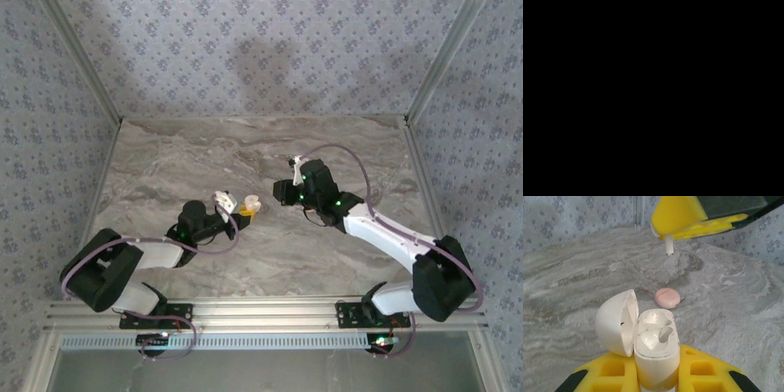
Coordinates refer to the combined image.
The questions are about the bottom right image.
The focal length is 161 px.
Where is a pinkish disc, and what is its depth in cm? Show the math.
Location: (668, 297)
Opposite edges: (655, 298), (680, 298)
Size in the image = 680 − 655 = 25 px
True size ≈ 4.9 cm
Depth = focal length × true size ÷ size in the image = 161 × 4.9 ÷ 25 = 31.6 cm
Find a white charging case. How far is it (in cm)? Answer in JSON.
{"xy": [657, 349], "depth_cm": 6.9}
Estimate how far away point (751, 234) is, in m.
0.584
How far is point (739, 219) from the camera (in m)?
0.111
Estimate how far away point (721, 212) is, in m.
0.092
